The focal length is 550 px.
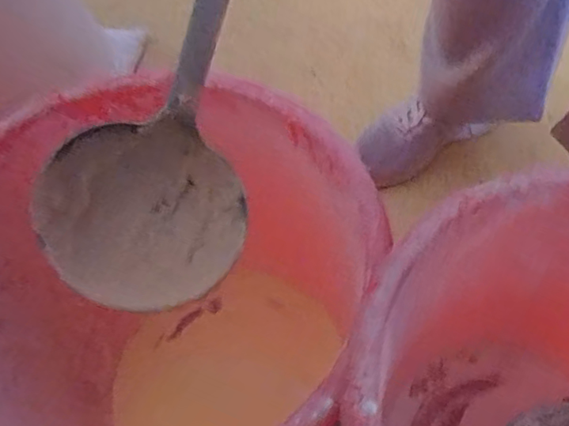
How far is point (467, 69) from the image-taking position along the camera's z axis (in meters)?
0.63

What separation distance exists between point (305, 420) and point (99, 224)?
0.643 ft

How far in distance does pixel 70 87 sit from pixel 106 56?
11.0cm

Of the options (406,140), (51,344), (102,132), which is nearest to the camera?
(102,132)

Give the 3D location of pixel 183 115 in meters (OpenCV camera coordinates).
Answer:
(-0.062, -0.060, 0.385)

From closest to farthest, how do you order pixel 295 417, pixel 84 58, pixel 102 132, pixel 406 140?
pixel 295 417, pixel 102 132, pixel 406 140, pixel 84 58

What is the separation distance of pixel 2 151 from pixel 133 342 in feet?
0.93

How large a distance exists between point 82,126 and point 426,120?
40.2cm

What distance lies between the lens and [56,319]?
56.5 cm

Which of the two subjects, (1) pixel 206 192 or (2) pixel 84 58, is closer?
(1) pixel 206 192

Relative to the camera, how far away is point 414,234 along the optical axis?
0.35 meters

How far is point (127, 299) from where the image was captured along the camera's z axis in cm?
37.0

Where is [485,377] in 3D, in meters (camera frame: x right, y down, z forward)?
(0.228, 0.185, 0.575)

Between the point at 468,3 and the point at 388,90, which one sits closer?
the point at 468,3

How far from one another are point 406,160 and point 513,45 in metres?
0.19

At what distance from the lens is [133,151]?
1.359ft

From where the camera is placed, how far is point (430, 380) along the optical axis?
0.57 m

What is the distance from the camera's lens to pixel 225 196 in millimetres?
400

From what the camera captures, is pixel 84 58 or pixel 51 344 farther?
pixel 84 58

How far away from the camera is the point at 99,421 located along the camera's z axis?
58.9 cm

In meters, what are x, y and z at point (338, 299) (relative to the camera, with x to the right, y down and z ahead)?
(0.065, 0.104, 0.639)

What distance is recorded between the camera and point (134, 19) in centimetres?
120.5

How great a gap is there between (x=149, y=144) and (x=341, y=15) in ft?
2.06
